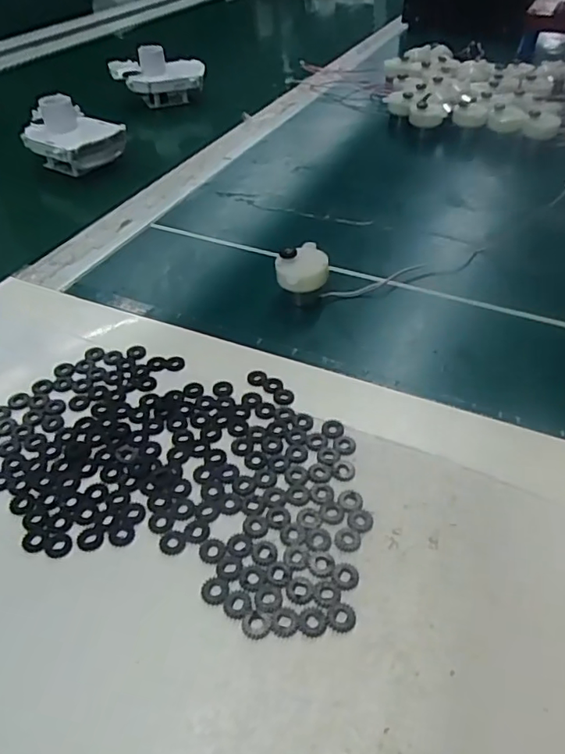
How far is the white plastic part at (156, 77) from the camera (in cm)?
61.5
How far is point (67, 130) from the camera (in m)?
0.459
